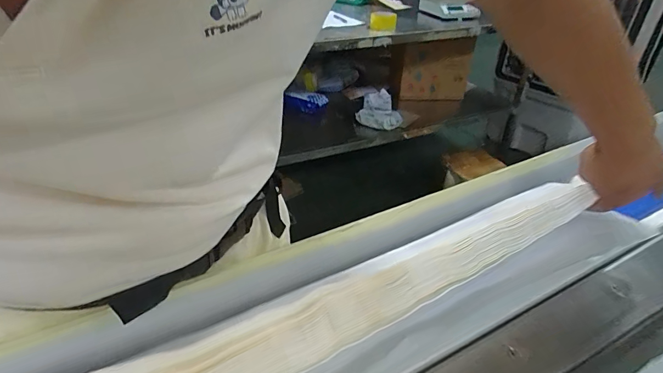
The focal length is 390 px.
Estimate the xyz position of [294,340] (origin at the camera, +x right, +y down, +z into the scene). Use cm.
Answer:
(-2.9, 12.2, 30.6)

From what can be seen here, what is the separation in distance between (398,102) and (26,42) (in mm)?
1846

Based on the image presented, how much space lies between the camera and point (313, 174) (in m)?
2.16

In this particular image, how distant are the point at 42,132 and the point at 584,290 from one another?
63.6 centimetres

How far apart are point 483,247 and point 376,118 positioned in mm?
1317

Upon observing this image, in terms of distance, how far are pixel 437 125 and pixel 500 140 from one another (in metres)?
0.53

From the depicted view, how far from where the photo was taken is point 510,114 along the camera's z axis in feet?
6.86

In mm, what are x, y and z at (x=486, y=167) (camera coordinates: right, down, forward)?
(662, -83, 1657)

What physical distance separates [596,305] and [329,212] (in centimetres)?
163.2

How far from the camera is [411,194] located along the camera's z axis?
6.258ft

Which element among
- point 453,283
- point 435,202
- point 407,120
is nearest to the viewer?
point 453,283

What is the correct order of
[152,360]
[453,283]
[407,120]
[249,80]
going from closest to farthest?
[249,80] → [152,360] → [453,283] → [407,120]

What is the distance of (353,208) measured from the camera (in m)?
2.09

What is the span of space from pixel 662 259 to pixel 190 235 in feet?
2.11

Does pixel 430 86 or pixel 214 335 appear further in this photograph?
pixel 430 86

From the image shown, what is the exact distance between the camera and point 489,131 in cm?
224.7

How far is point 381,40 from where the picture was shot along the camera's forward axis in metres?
1.43

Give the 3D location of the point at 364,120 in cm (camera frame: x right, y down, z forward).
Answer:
(14.1, -28.4, 168.1)

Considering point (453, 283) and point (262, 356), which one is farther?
point (453, 283)

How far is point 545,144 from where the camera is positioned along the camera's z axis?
6.418ft

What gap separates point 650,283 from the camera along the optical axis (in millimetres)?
523

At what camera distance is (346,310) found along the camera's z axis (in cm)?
32.2

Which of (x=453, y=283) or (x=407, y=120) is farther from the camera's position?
(x=407, y=120)
